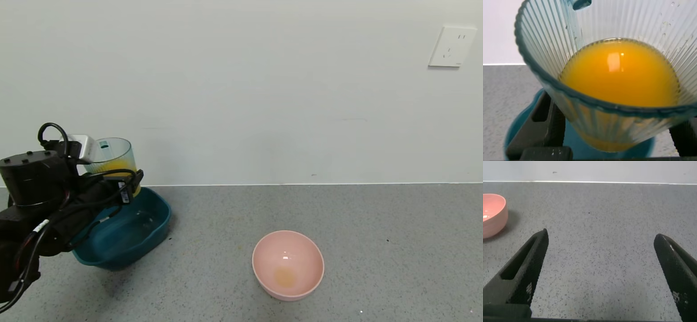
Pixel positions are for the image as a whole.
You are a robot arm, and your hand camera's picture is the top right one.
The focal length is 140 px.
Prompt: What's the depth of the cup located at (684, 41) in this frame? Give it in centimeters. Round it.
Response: 10 cm

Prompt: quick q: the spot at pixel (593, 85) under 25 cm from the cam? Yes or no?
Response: Yes

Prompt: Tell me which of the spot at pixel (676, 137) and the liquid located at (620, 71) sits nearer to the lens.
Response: The spot at pixel (676, 137)

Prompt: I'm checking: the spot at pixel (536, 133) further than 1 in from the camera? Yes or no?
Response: Yes

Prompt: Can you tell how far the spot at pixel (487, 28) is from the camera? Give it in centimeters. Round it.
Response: 39 cm

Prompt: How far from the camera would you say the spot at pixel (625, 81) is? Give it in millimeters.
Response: 111 mm

